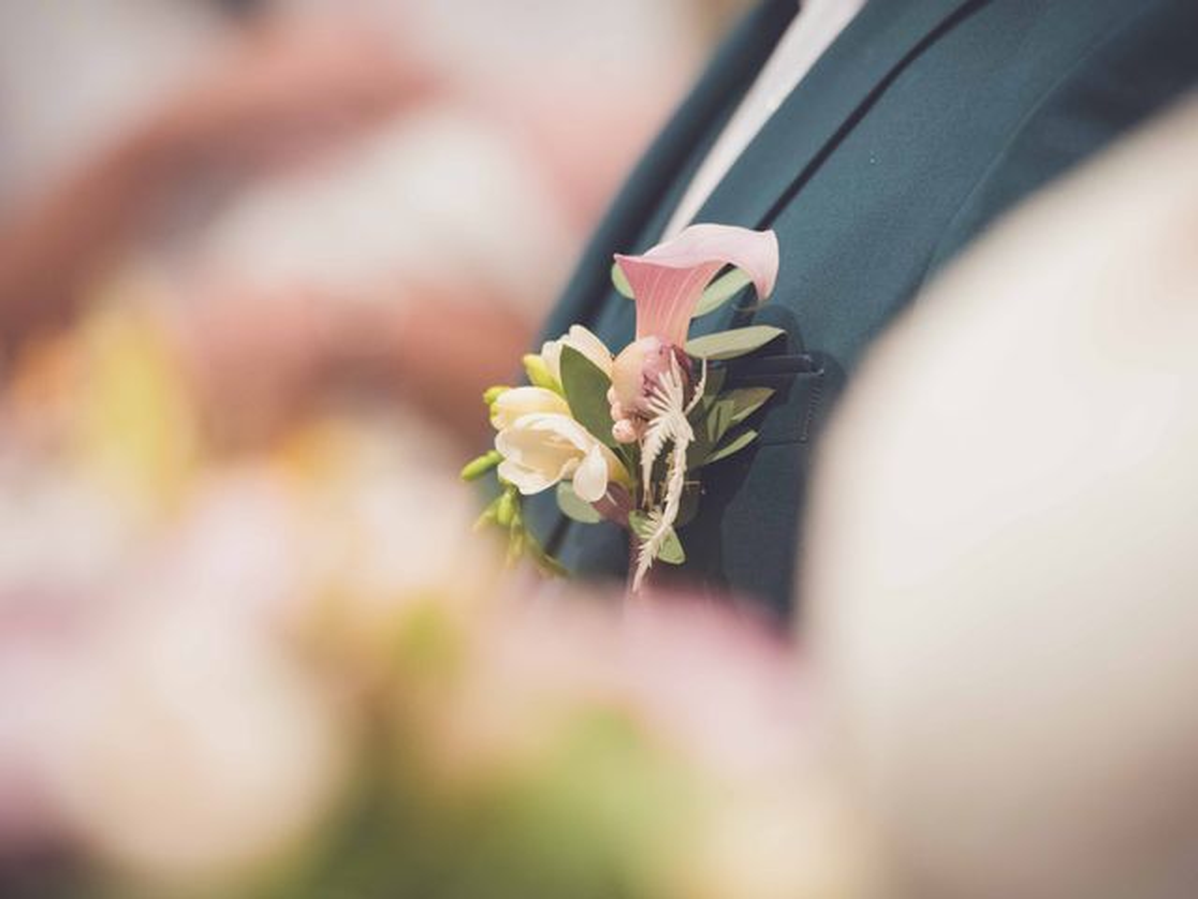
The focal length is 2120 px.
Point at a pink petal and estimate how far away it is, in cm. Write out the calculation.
Pixel: (693, 274)
Edges: (637, 302), (774, 235)
Apparent size = √((774 − 637)² + (302 − 235)²) = 153 px
Real size ≈ 4.4 cm
Distance = focal length × real size / apparent size = 2120 × 4.4 / 153 = 61.0 cm
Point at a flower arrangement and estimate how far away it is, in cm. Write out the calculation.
Pixel: (635, 401)
Edges: (519, 555), (759, 233)
Apparent size = √((759 − 519)² + (555 − 233)²) = 402 px
Real size ≈ 12.0 cm
Distance = focal length × real size / apparent size = 2120 × 12.0 / 402 = 63.3 cm
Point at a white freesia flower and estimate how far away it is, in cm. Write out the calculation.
Pixel: (556, 456)
Edges: (495, 441), (628, 476)
Apparent size = √((628 − 495)² + (476 − 441)²) = 138 px
Real size ≈ 4.2 cm
Distance = focal length × real size / apparent size = 2120 × 4.2 / 138 = 64.5 cm
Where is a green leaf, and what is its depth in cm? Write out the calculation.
Pixel: (732, 343)
Edges: (687, 353), (785, 332)
Apparent size = √((785 − 687)² + (353 − 332)²) = 100 px
Real size ≈ 3.0 cm
Distance = focal length × real size / apparent size = 2120 × 3.0 / 100 = 63.6 cm
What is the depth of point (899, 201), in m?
0.633
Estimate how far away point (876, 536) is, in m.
0.367
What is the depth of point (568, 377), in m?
0.640
